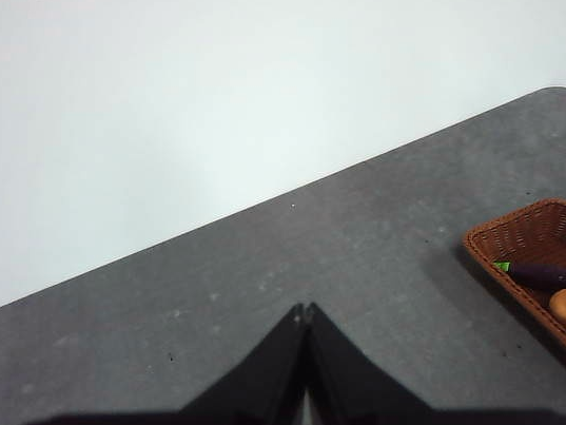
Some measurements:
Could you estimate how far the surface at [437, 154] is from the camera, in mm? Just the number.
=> 1020
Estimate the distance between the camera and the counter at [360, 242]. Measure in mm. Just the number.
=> 850
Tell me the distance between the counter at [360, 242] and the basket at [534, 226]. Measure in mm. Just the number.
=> 284
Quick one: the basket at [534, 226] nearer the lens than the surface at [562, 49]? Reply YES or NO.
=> YES
